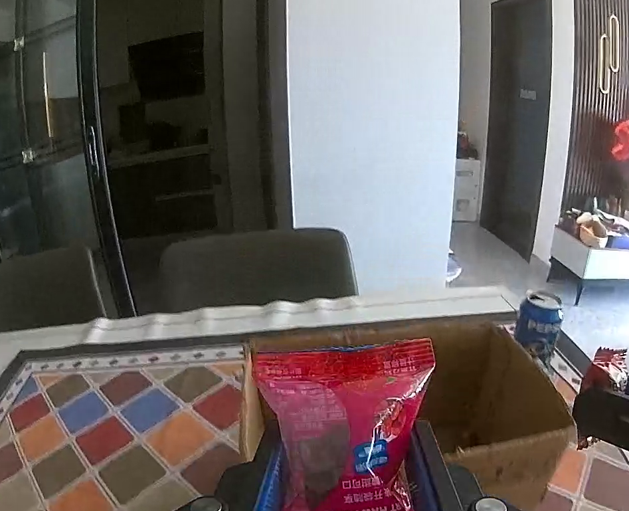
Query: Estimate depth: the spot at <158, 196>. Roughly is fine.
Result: 325 cm
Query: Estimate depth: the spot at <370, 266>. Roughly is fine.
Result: 154 cm
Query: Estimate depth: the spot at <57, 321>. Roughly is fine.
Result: 77 cm
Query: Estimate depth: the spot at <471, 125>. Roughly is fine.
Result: 350 cm
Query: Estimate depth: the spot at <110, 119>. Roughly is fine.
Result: 318 cm
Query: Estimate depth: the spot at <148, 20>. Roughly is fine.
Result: 284 cm
